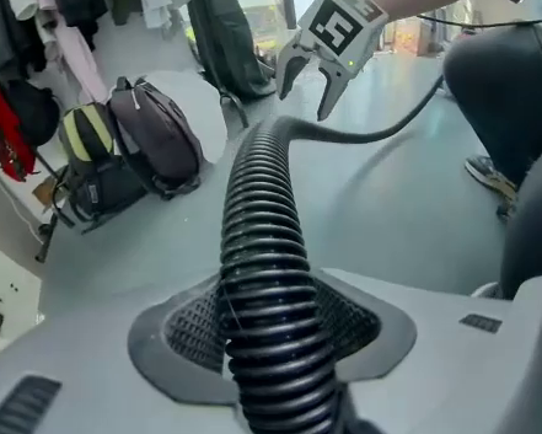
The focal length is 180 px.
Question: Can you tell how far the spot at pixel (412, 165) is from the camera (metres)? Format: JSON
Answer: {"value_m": 0.543}

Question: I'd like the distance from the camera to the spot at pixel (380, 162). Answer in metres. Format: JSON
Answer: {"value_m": 0.578}

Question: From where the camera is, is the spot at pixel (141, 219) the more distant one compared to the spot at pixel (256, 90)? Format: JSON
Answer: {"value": false}

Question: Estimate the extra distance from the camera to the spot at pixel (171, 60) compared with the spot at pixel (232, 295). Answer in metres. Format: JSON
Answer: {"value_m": 0.647}

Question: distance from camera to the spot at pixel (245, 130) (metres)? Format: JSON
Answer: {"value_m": 0.860}

